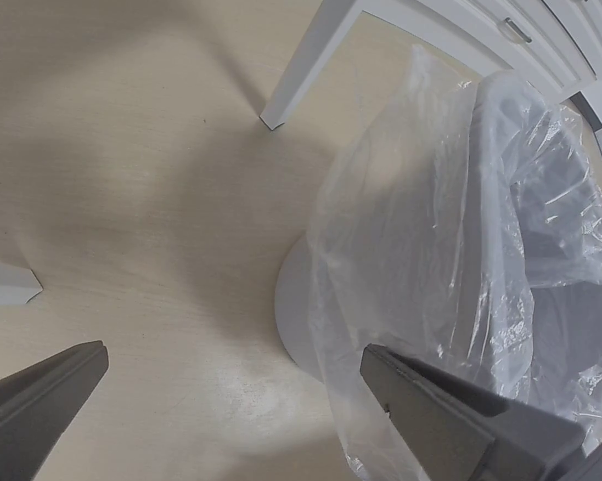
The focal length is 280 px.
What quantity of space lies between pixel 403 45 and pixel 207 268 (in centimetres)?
60.1

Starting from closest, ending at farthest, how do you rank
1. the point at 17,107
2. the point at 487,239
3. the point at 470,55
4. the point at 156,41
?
the point at 487,239 < the point at 17,107 < the point at 156,41 < the point at 470,55

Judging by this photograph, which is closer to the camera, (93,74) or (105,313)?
(105,313)

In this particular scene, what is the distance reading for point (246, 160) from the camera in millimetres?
314

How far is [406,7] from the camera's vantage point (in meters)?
0.485

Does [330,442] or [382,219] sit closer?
[382,219]

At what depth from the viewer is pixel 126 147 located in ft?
0.830

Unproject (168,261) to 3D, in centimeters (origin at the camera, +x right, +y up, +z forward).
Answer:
(-12.7, -2.2, 25.6)

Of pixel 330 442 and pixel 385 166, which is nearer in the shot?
pixel 385 166

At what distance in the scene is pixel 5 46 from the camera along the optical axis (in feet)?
0.616

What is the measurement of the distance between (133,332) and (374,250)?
9.14 inches

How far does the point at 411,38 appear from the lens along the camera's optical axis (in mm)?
555

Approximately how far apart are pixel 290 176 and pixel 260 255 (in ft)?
0.338

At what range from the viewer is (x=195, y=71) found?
0.306 meters

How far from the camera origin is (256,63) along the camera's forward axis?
13.77 inches

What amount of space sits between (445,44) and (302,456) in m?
0.834

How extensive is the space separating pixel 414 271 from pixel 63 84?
1.275 feet

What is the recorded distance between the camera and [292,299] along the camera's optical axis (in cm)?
28.7

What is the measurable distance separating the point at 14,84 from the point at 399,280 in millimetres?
428

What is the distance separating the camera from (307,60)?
23.1 cm

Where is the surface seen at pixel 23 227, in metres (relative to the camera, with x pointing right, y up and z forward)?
(-0.266, 0.006, 0.192)

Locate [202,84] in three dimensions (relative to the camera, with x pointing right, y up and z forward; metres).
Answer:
(-0.116, 0.196, 0.307)

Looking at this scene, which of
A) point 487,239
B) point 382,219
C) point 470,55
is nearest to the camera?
point 487,239
